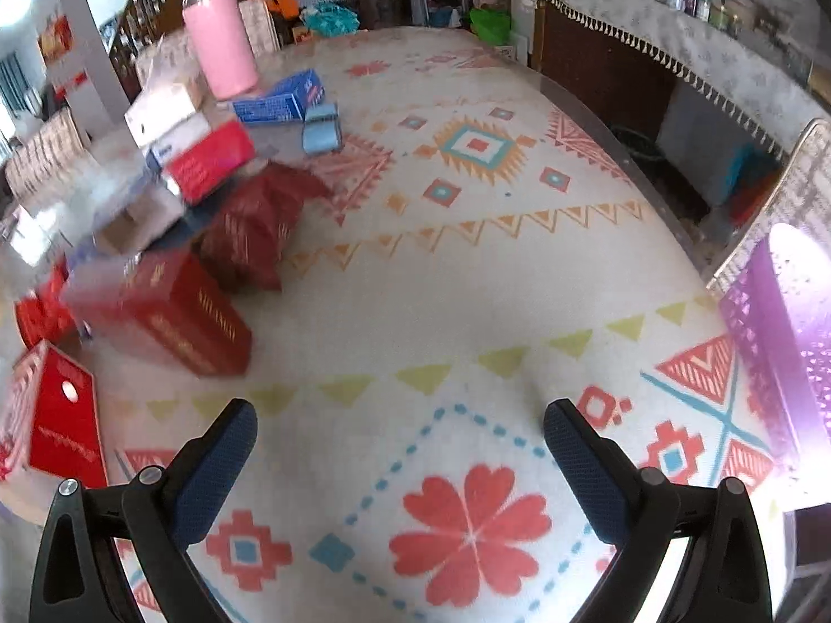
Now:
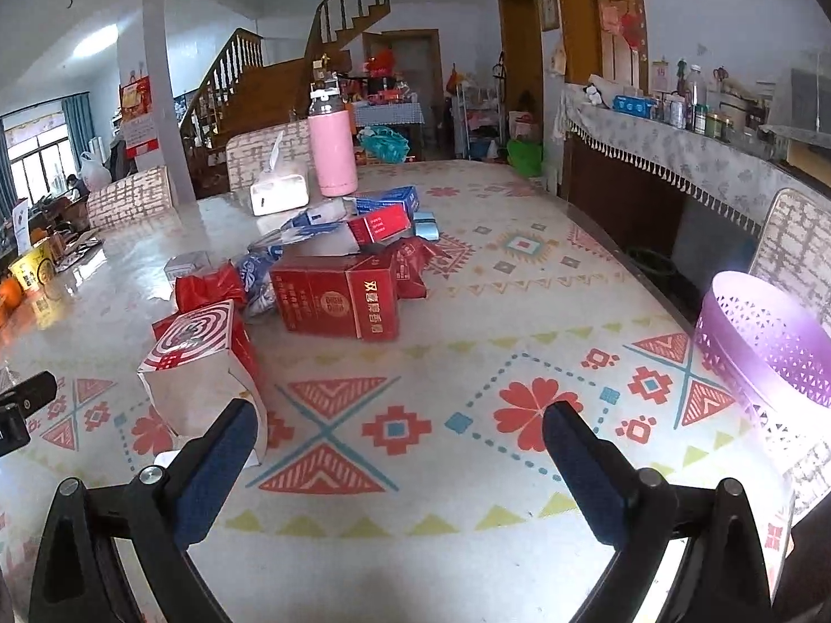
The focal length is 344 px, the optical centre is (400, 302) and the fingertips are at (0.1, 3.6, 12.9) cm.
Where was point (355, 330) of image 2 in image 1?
[181, 366]
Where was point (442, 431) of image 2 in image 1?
[307, 565]
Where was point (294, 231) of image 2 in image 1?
[130, 186]
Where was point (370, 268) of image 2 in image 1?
[148, 290]
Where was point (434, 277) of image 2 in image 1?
[320, 224]
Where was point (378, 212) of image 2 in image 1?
[189, 151]
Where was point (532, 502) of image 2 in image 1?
out of view
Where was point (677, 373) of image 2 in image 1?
[714, 428]
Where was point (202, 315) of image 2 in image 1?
[20, 379]
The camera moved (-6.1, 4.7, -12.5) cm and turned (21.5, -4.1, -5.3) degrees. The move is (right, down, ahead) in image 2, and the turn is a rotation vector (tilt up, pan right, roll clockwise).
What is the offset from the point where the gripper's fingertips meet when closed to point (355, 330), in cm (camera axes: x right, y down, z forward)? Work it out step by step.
Same point in image 1: (181, 366)
Lens distortion: too large to triangulate
Estimated depth ≈ 24.6 cm
Right of the camera = (x − centre x) × depth ÷ focal length = (355 − 400) × 24.6 ÷ 344 = -3.2 cm
Down from the camera = (y − centre y) × depth ÷ focal length = (330 − 302) × 24.6 ÷ 344 = 2.0 cm
Offset = (right, down, depth) − fingertips = (-3.2, 2.0, 24.6) − (0.1, 3.6, 12.9) = (-3.3, -1.6, 11.7) cm
Between the fingers? no
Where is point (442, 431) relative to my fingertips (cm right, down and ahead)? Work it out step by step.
Same point in image 1: (307, 565)
Lens distortion: too large to triangulate
Estimated depth ≈ 18.0 cm
Right of the camera ≈ 2.3 cm
Down from the camera ≈ 7.2 cm
Offset = (right, down, depth) − fingertips = (2.3, 7.2, 18.0) − (0.1, 3.6, 12.9) = (2.2, 3.6, 5.1) cm
Between the fingers? no
